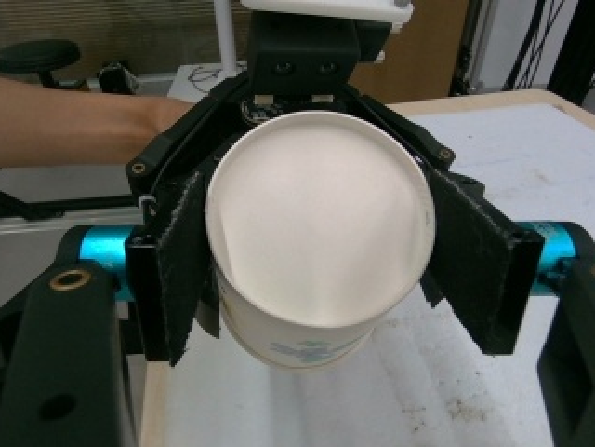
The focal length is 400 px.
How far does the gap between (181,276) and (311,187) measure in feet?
0.125

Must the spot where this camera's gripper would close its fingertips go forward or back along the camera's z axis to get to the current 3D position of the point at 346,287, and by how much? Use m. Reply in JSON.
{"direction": "back", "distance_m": 0.018}

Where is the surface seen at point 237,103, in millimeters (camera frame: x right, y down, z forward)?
(-26, -52, 173)

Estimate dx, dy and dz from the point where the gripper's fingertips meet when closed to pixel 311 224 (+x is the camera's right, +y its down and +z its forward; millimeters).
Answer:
(-2, -8, -14)

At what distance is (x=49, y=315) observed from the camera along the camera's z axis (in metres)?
0.062

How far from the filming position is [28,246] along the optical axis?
4.689 ft

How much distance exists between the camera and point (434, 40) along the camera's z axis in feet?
6.083

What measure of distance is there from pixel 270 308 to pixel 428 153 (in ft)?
0.380

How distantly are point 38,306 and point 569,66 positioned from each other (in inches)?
62.88

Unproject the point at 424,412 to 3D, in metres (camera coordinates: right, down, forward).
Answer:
(0.075, 0.112, 0.240)

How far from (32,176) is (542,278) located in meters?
2.178

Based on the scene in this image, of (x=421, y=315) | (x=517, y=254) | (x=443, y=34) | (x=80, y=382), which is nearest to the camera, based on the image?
(x=80, y=382)

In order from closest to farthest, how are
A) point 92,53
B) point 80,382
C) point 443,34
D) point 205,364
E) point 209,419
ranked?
point 80,382 → point 209,419 → point 205,364 → point 443,34 → point 92,53

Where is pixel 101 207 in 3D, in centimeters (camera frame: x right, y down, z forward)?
(-77.8, -6.3, 156.9)

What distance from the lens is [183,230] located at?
0.283 feet

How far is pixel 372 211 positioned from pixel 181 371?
21.5 centimetres

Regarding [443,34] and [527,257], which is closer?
[527,257]

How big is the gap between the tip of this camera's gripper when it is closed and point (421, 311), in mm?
212

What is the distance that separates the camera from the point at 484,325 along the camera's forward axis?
0.084m

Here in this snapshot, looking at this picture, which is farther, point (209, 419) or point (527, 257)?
point (209, 419)

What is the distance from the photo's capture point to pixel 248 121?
0.561 feet

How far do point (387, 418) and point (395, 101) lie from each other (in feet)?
6.345

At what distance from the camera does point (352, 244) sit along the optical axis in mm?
98

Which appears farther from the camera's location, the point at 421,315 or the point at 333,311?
the point at 421,315

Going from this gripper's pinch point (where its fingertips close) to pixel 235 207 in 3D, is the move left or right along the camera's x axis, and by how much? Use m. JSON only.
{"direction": "left", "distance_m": 0.020}

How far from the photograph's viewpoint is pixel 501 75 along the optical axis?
1926 mm

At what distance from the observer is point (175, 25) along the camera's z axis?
2807mm
